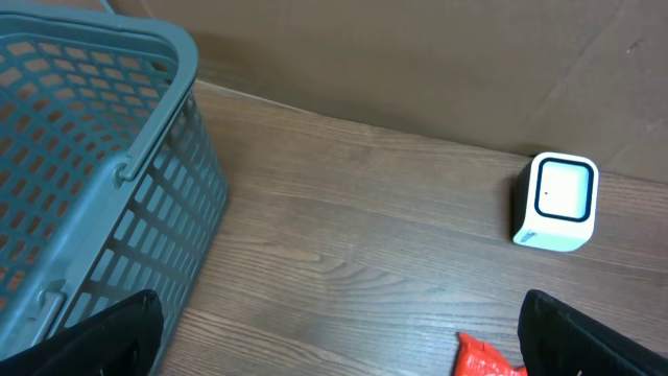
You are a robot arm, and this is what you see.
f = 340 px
> does the gripper need to shift left to line up with the basket at x=115, y=186
yep
> Please report the distance between the lens and the basket at x=115, y=186. No need to be exact. Spell it out.
eleven inches
